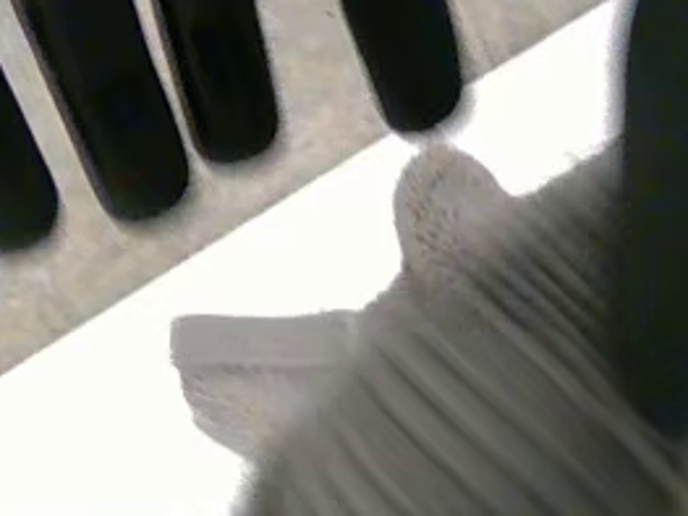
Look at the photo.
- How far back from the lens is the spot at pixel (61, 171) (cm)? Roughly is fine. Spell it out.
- sixty-five centimetres
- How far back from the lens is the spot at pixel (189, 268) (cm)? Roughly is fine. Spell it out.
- sixty-six centimetres
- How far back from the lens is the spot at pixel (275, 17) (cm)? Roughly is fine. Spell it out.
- sixty-six centimetres
